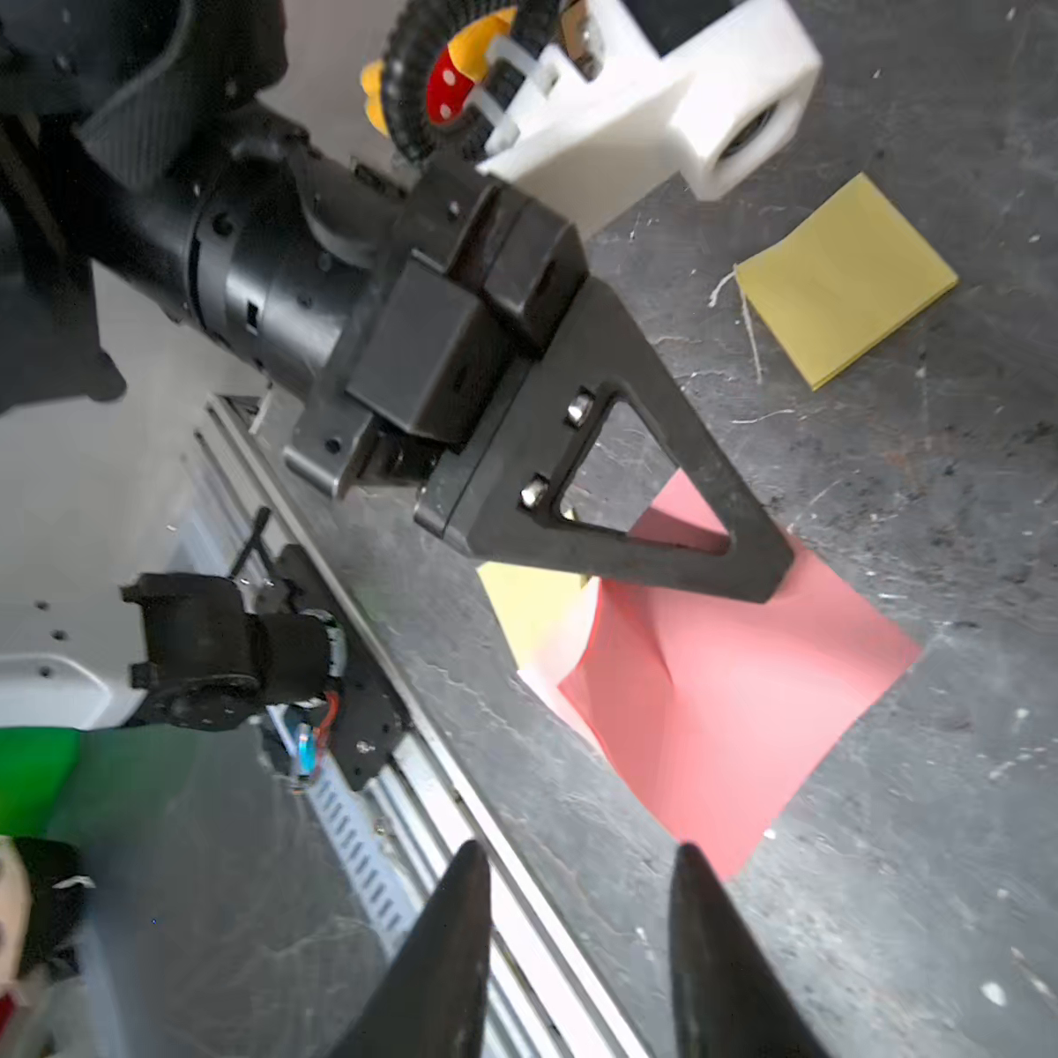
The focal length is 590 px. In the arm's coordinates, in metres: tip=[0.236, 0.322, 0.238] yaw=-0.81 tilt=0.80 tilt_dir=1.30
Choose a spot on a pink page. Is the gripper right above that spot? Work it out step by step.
Pink page: at (713, 692)
Going straight down, the gripper lands at: (713, 788)
Offset right in the picture ≈ 0.002 m
Offset up in the picture ≈ 0.023 m
Picture right, in the arm's axes = (cos(yaw), sin(yaw)) = (cos(-0.81), sin(-0.81)) = (0.689, -0.724)
Picture up, in the arm's axes = (-sin(yaw), cos(yaw)) = (0.724, 0.689)
Move = offset right × picture right + offset up × picture up = 0.002 × (0.689, -0.724) + 0.023 × (0.724, 0.689) = (0.018, 0.014) m
Goal = tip + move = (0.236, 0.322) + (0.018, 0.014) = (0.254, 0.336) m
Length of the move = √(0.018² + 0.014²) = 0.023 m
Lined up (within 0.02 m)? 0.023 ≥ 0.02, so no
